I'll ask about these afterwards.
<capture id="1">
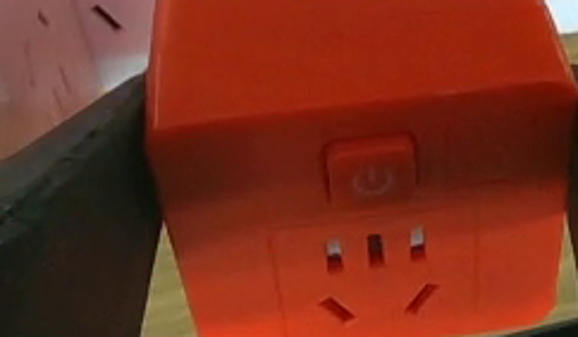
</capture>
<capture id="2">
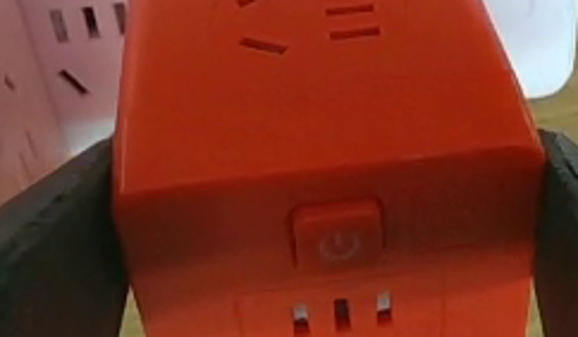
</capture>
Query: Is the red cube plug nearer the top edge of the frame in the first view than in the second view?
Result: yes
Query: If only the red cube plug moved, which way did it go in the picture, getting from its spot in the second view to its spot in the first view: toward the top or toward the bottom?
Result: toward the top
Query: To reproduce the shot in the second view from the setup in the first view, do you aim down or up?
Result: up
